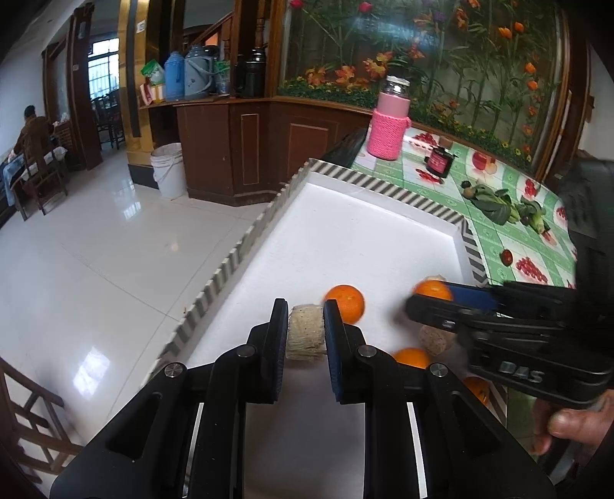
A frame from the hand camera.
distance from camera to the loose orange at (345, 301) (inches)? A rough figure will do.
6 inches.
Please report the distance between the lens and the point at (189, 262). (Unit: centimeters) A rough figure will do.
117 centimeters.
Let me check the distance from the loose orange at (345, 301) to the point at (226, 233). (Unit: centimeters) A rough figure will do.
131 centimeters.
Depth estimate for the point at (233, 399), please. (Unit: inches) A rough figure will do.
2 inches.
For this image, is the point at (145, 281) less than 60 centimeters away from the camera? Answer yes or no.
No.
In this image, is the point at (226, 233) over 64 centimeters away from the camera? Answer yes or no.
Yes.
